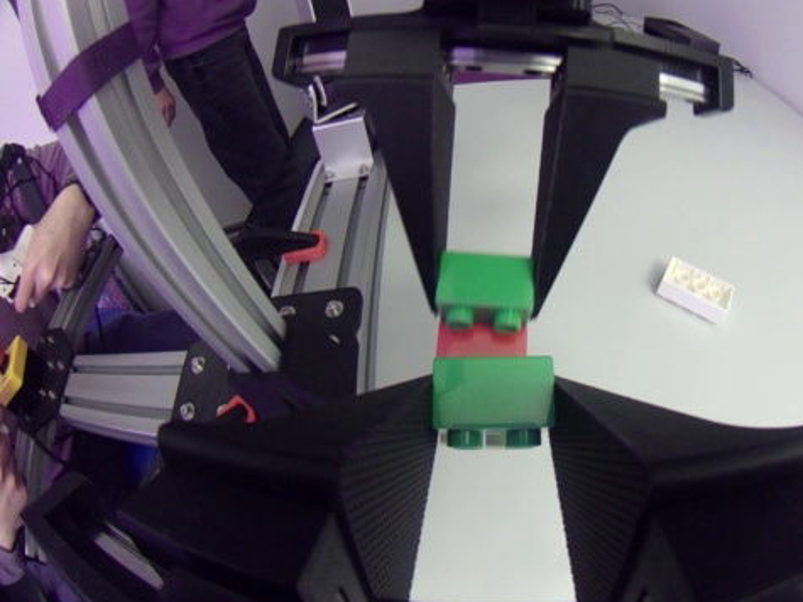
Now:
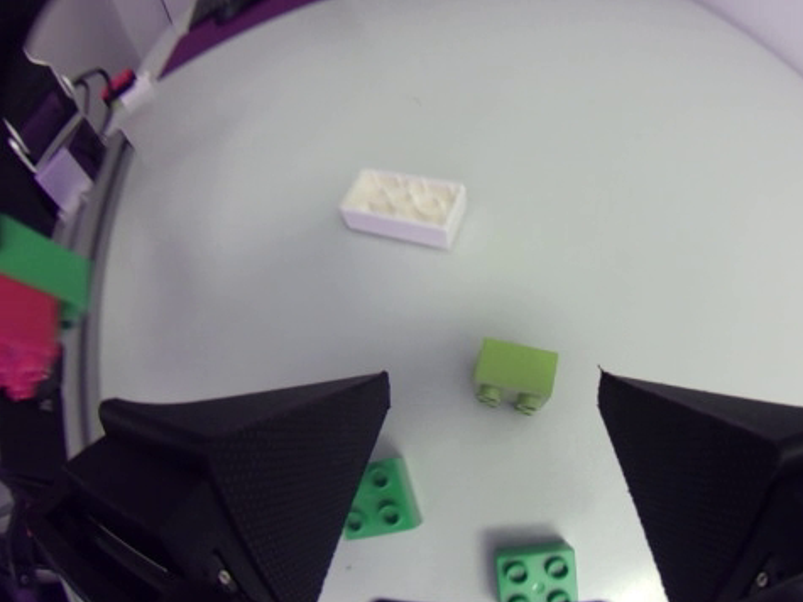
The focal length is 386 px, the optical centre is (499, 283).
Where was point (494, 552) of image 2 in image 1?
hidden
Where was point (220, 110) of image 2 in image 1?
[503, 155]
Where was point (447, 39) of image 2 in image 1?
[688, 165]
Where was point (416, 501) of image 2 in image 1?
hidden
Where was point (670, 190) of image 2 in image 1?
out of view
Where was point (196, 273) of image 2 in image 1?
hidden
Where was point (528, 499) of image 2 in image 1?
hidden
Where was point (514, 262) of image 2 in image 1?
[750, 342]
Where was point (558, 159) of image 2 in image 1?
[770, 283]
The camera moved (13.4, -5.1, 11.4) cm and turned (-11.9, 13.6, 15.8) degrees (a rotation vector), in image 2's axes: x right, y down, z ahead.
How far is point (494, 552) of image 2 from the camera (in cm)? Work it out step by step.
Same point in image 1: hidden, so can't triangulate
Estimated depth ~ 13.5 cm
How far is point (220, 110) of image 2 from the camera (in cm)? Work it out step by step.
Same point in image 1: (503, 155)
Lens distortion: too large to triangulate
Estimated depth ~ 29.1 cm
